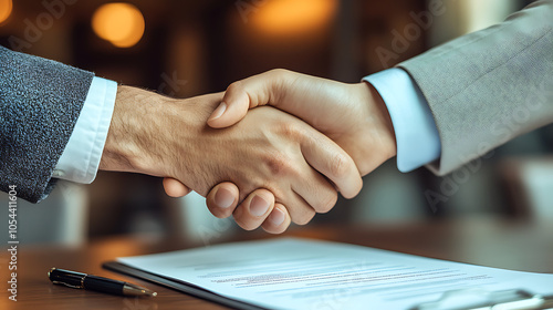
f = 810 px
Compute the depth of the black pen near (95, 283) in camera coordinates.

83.5 cm.

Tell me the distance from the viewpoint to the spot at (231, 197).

107.6 cm.

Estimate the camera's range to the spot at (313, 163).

110.2 cm.

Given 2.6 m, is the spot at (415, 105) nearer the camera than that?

Yep.

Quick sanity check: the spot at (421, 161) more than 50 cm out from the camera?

Yep.

